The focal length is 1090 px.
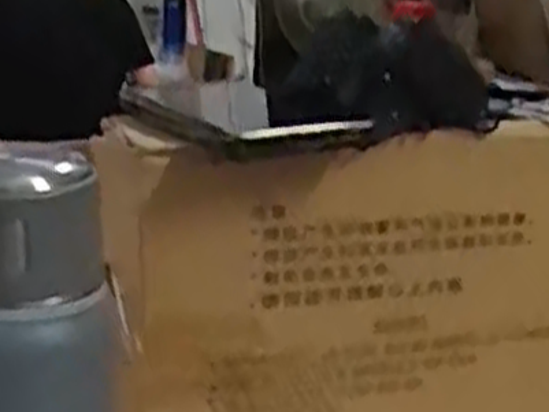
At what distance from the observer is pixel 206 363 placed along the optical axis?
56.5 centimetres

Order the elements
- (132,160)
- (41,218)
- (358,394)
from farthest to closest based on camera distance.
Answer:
(358,394) → (132,160) → (41,218)

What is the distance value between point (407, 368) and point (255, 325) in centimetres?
9.0

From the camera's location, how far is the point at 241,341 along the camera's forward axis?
0.567 meters

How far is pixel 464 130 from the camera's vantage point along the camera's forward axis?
1.879 feet

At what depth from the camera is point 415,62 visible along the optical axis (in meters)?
0.554

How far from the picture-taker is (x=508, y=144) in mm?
580

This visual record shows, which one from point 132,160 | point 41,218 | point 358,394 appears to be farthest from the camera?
point 358,394

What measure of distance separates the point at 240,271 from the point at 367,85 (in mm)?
117

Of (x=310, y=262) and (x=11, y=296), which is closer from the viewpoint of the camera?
(x=11, y=296)

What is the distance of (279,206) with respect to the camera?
0.551 m

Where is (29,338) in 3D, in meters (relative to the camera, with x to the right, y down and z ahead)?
(-0.101, 0.055, 0.456)

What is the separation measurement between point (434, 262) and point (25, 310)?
0.749 feet

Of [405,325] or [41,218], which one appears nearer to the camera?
[41,218]

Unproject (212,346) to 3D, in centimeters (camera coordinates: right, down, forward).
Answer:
(-3.2, 7.2, 56.2)

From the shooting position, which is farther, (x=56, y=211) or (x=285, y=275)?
(x=285, y=275)

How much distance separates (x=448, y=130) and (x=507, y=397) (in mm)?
165

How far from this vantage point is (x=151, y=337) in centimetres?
55.1

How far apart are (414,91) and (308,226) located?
88 millimetres

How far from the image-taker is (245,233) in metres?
0.547

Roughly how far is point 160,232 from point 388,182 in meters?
0.122

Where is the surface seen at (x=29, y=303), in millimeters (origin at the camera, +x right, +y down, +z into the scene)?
(-98, 39, 445)

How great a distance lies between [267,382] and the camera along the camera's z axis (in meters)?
0.577
